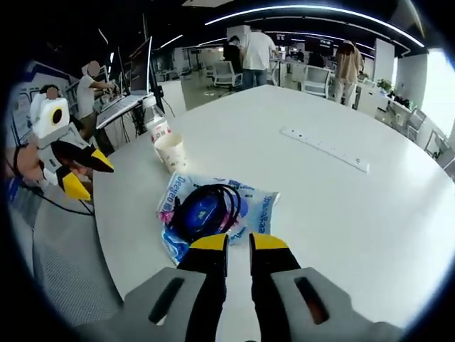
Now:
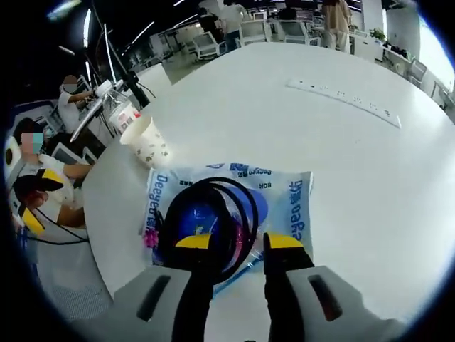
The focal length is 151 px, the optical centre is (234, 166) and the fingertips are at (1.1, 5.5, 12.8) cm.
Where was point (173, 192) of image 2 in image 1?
[187, 190]
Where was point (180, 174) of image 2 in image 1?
[195, 179]
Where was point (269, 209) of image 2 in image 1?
[248, 211]
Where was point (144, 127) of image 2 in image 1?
[174, 141]
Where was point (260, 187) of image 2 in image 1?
[245, 196]
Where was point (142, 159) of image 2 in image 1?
[167, 163]
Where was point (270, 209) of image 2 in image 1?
[249, 210]
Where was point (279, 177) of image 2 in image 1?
[258, 192]
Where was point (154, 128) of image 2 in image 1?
[182, 144]
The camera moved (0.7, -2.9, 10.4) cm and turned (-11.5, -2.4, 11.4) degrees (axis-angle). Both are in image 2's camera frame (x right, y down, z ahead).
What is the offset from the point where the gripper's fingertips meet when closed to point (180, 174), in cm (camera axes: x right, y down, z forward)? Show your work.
Same point in image 1: (195, 179)
Lens distortion: small
Without the rotation = (195, 179) rotated by (11.5, 2.4, -11.4) degrees = (202, 156)
Shift in x = 202 - 180 = 22 px
Pixels from centre = 202 - 234 = -32 px
Depth = (focal length * move right - pixels from centre * move ahead) / shift = (151 * 0.7 - (-32) * 10.4) / 22 = (105.7 - (-332.8)) / 22 = 438.5 / 22 = 19.9 cm
Right of the camera ~ -7.5 cm
Down from the camera ~ 1.1 cm
From the fingertips = (right, down, depth) - fingertips = (-7.5, 1.1, 19.9) - (1.1, 5.5, 12.8) = (-8.6, -4.4, 7.1) cm
Would closing now pinch that exact spot? no
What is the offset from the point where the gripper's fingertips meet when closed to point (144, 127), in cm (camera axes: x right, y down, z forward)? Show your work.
Same point in image 1: (174, 141)
Lens distortion: too large to triangulate
Estimated depth ~ 21.2 cm
Right of the camera ~ -15.0 cm
Down from the camera ~ -6.4 cm
From the fingertips = (right, down, depth) - fingertips = (-15.0, -6.4, 21.2) - (1.1, 5.5, 12.8) = (-16.1, -11.9, 8.4) cm
Would closing now pinch that exact spot? no
